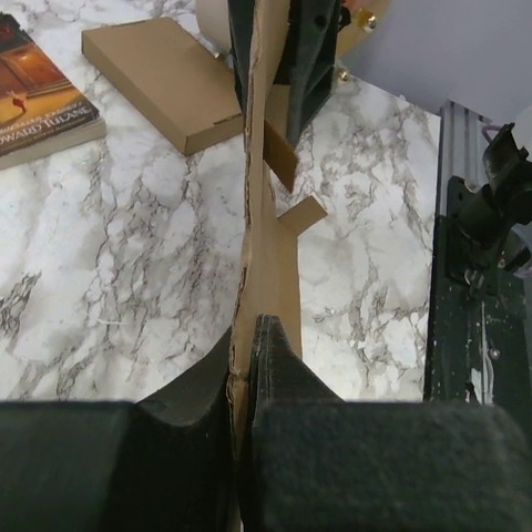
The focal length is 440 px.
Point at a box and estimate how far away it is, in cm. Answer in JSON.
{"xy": [153, 61], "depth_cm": 53.1}
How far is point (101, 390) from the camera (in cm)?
34.0
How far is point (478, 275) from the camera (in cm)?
54.0
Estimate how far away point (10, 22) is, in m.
0.498
